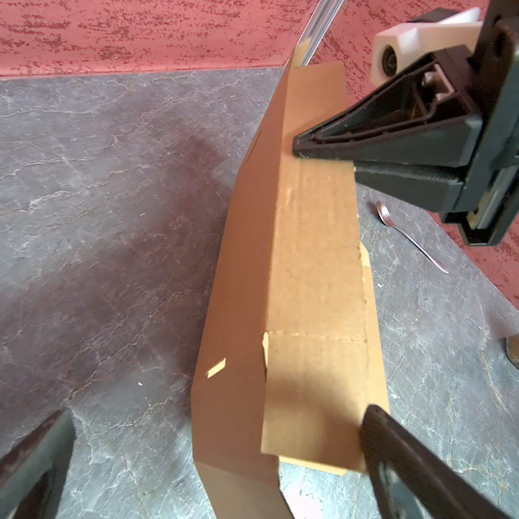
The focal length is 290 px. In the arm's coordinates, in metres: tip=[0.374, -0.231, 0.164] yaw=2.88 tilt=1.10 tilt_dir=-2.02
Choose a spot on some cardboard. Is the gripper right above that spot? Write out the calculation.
Cardboard: at (290, 364)
Spot straight below the gripper: (139, 452)
Error right in the picture ≈ 0.030 m
Error up in the picture ≈ 0.020 m
Picture right, in the arm's axes = (cos(yaw), sin(yaw)) = (cos(2.88), sin(2.88)) = (-0.966, 0.259)
Picture up, in the arm's axes = (-sin(yaw), cos(yaw)) = (-0.259, -0.966)
Move = error right × picture right + error up × picture up = 0.030 × (-0.966, 0.259) + 0.020 × (-0.259, -0.966) = (-0.034, -0.012) m
Target = tip + move = (0.374, -0.231) + (-0.034, -0.012) = (0.340, -0.243) m
Distance to move = √((-0.034)² + (-0.012)²) = 0.036 m
Lined up (within 0.02 m)? 0.036 ≥ 0.02, so no
